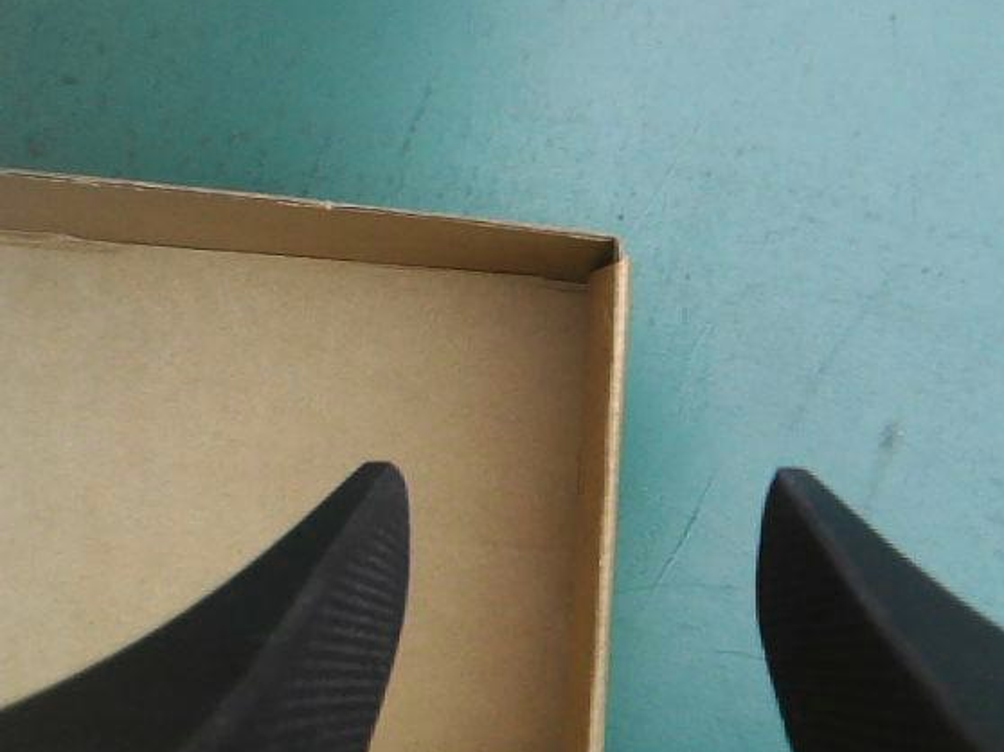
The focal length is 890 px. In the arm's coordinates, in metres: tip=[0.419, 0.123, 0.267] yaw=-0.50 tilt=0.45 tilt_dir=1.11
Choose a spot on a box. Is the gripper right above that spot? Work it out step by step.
Box: at (213, 353)
Spot straight below the gripper: (585, 440)
Gap right in the image ≈ -0.129 m
Gap up in the image ≈ 0.027 m
Image right, in the arm's axes = (cos(yaw), sin(yaw)) = (cos(-0.50), sin(-0.50)) = (0.878, -0.479)
Image up, in the arm's axes = (-sin(yaw), cos(yaw)) = (0.479, 0.878)
Move = gap right × image right + gap up × image up = -0.129 × (0.878, -0.479) + 0.027 × (0.479, 0.878) = (-0.100, 0.085) m
Goal = tip + move = (0.419, 0.123) + (-0.100, 0.085) = (0.319, 0.208) m
Length of the move = √((-0.100)² + 0.085²) = 0.131 m
Lined up (within 0.02 m)? 0.131 ≥ 0.02, so no
